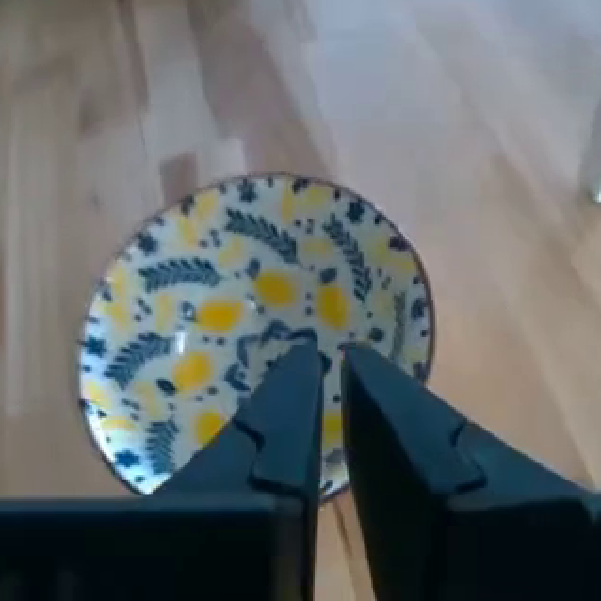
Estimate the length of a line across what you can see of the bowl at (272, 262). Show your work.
Real size: about 11.8 cm
Edges: (84, 330), (432, 337)
Size in the image = sqrt((432 - 84)^2 + (337 - 330)^2) = 348 px
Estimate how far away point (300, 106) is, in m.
0.315
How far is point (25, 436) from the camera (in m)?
0.262
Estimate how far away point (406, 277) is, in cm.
20.2
